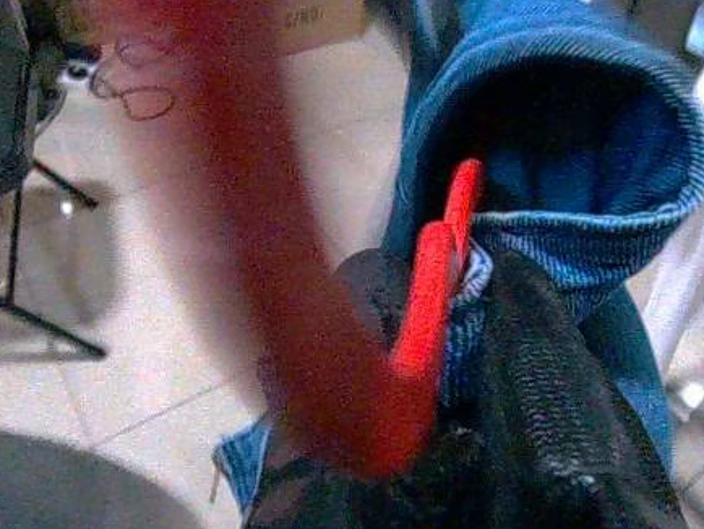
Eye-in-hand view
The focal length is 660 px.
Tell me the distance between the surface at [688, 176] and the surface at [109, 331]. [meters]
Approximately 1.118 meters.
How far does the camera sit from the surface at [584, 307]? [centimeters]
Approximately 9.0 centimeters.
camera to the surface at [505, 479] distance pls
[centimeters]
It's about 6.1 centimeters away.
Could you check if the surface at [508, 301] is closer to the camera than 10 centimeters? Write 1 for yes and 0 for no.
1
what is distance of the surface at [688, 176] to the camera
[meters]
Looks like 0.083 meters.
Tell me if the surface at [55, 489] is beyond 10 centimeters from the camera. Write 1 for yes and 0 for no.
1
